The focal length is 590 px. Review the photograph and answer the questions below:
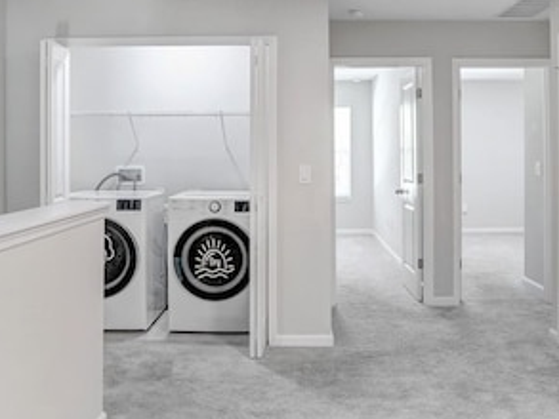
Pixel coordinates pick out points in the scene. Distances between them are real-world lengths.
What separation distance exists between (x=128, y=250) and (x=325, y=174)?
154 centimetres

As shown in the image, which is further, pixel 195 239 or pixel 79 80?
pixel 79 80

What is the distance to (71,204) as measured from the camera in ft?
8.15

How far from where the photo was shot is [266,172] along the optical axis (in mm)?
3767

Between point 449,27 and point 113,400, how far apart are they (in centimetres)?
379

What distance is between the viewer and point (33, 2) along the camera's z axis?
152 inches

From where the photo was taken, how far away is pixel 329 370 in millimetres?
3534

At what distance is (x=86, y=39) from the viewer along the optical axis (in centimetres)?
386

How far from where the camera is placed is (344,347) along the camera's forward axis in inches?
156

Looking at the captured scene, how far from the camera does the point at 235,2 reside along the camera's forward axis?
377 cm

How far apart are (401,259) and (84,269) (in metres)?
4.50

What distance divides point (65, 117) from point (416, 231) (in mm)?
2967

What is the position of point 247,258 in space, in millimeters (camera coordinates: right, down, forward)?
(-224, 327, 4258)

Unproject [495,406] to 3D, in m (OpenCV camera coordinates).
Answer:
(1.07, 0.96, 3.00)

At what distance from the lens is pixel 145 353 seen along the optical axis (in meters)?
3.89

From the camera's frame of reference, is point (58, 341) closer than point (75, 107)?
Yes

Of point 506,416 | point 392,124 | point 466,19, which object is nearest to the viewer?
point 506,416

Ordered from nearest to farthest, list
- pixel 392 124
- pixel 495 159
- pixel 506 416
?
1. pixel 506 416
2. pixel 392 124
3. pixel 495 159

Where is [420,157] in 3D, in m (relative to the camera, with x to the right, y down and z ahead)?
(1.20, -0.46, 4.93)

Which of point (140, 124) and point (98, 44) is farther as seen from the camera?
point (140, 124)

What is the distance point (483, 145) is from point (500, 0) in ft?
16.3

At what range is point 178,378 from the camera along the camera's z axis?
3450 millimetres

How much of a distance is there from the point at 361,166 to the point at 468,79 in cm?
207
